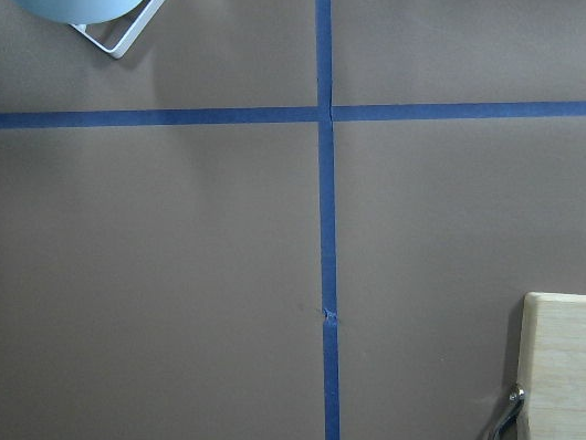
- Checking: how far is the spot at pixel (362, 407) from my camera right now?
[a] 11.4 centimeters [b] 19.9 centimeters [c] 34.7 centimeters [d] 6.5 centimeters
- [c]
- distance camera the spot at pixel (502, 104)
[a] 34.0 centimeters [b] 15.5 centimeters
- [a]
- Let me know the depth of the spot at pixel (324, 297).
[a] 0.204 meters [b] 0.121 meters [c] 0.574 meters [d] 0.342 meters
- [d]
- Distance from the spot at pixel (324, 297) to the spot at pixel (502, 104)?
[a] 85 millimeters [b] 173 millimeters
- [b]
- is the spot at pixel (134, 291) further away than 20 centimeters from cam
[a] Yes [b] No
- [a]
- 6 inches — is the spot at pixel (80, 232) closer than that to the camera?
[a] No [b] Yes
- [a]
